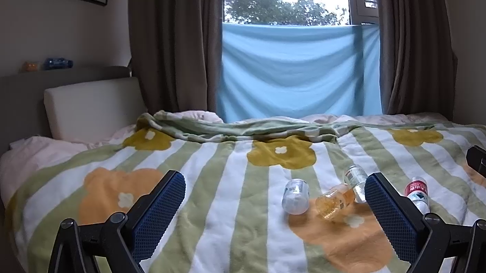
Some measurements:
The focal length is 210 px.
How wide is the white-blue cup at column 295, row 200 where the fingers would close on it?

59 millimeters

